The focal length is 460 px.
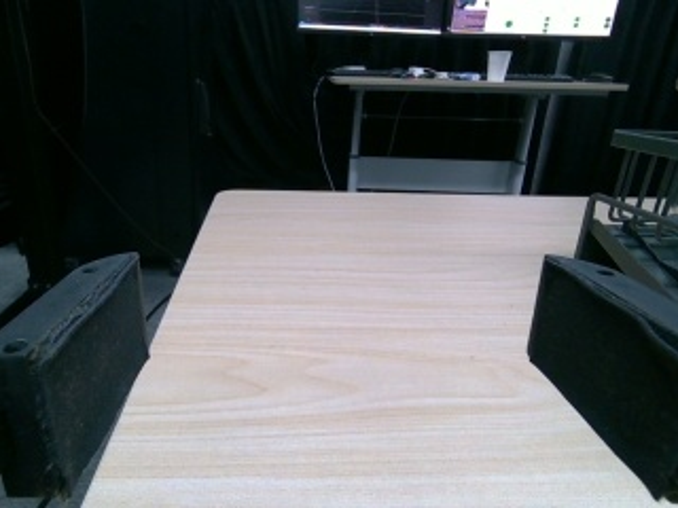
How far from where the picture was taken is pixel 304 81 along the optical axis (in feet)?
7.157

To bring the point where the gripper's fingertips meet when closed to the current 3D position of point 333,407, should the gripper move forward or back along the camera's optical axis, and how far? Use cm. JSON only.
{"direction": "forward", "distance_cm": 8.5}

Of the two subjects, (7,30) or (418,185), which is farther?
(418,185)

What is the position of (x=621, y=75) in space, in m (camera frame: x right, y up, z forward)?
(1.285, 0.819, 2.216)

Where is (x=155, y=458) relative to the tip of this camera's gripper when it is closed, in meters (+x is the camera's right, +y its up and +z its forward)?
(-0.067, -0.068, 0.051)

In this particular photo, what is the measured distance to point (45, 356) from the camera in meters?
0.060

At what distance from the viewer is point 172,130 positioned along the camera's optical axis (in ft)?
4.954

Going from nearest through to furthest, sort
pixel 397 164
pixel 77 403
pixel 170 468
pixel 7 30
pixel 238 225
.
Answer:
1. pixel 77 403
2. pixel 170 468
3. pixel 238 225
4. pixel 7 30
5. pixel 397 164

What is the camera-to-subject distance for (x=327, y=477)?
0.541 ft

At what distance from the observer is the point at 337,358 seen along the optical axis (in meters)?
0.233

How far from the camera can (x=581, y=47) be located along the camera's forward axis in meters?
2.312

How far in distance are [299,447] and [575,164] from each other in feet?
8.680

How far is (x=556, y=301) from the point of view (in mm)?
93

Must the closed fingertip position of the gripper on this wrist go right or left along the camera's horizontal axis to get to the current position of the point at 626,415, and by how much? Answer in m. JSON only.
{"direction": "right", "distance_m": 0.047}

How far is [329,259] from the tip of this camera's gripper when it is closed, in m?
0.240

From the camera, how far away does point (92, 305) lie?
0.074 metres

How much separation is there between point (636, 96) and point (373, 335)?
254.3 cm

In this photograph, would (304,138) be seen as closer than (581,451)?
No

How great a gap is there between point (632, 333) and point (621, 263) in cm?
27.4

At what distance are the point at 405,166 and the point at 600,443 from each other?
1.982 meters

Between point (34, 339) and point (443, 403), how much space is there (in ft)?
0.589

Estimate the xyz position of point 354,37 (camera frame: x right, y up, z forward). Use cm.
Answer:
(6.8, 97.3, 206.9)

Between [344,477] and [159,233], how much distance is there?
161.0cm

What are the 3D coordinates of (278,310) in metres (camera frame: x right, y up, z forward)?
(-0.037, -0.034, 0.274)

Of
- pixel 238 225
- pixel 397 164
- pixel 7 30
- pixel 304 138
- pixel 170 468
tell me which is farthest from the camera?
pixel 304 138

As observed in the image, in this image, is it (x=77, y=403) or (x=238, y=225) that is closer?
(x=77, y=403)

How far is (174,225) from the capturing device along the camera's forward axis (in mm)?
1626
